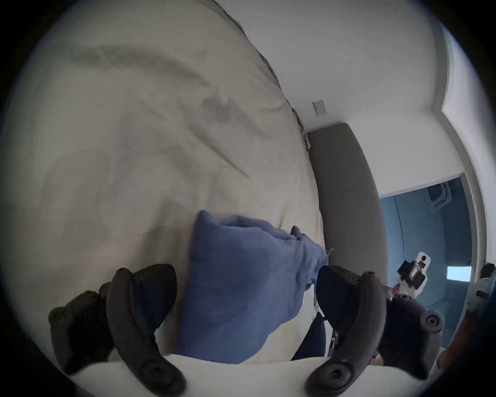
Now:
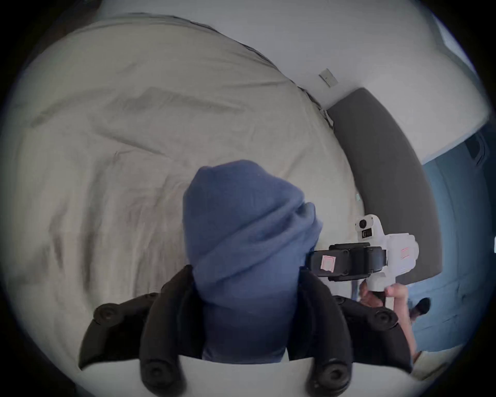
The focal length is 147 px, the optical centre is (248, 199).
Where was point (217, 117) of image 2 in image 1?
[263, 145]
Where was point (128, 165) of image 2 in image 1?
[228, 184]
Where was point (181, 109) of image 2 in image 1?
[246, 132]
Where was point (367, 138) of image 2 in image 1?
[337, 167]
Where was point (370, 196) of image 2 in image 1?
[330, 216]
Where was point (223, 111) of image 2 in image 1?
[264, 139]
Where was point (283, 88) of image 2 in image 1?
[285, 111]
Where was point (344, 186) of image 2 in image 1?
[313, 206]
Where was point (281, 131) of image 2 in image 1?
[287, 160]
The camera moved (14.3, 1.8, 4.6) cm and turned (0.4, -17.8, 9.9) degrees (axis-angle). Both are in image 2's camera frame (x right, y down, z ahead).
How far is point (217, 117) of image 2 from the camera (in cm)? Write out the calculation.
Match in image 1: (263, 145)
Lens distortion: too large to triangulate
Estimated depth ≈ 21.1 cm
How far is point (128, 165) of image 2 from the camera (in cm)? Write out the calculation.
Match in image 1: (228, 184)
Lens distortion: too large to triangulate
Estimated depth ≈ 11.1 cm
